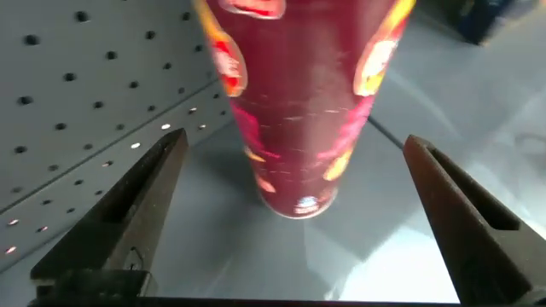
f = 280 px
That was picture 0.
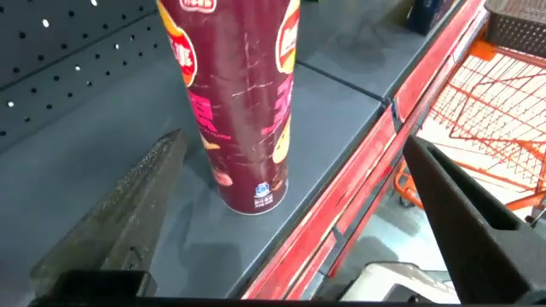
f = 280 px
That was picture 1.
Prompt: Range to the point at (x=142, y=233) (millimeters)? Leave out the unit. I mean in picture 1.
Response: 87

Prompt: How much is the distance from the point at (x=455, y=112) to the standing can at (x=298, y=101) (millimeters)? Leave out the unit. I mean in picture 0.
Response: 231

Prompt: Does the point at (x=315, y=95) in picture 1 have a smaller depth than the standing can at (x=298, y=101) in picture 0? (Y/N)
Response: N

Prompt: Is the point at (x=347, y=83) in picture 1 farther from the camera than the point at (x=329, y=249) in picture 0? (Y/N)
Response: Y

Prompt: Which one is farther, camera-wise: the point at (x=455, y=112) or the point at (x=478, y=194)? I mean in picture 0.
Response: point at (x=455, y=112)

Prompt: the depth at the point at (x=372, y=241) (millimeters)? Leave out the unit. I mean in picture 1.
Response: 1199

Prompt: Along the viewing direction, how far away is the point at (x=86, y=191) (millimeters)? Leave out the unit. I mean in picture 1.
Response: 261

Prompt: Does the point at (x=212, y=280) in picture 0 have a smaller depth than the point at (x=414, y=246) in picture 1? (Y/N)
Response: Y

